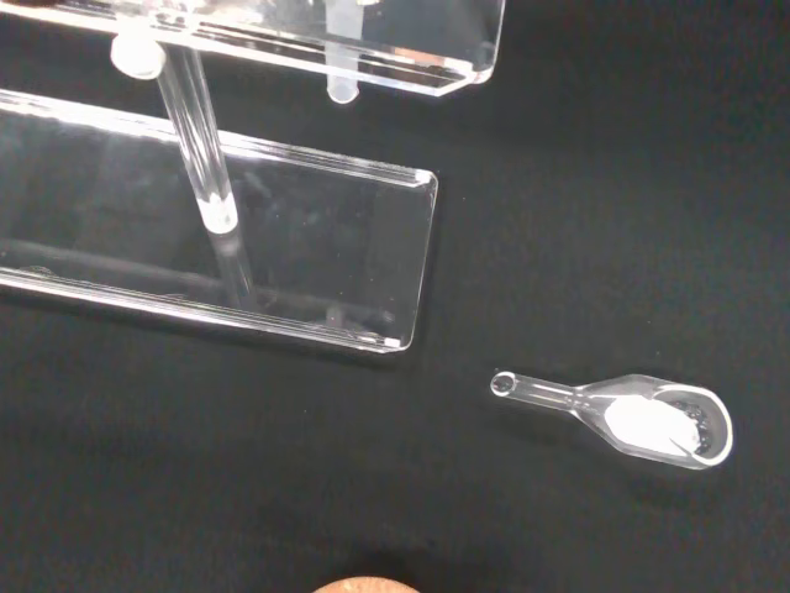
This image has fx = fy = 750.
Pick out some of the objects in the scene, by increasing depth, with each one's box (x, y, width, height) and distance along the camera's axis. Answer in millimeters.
1. clear glass weighing funnel: [0, 0, 505, 96], 185 mm
2. clear glass weighing funnel: [490, 372, 243, 97], 340 mm
3. clear acrylic rack: [0, 0, 504, 353], 362 mm

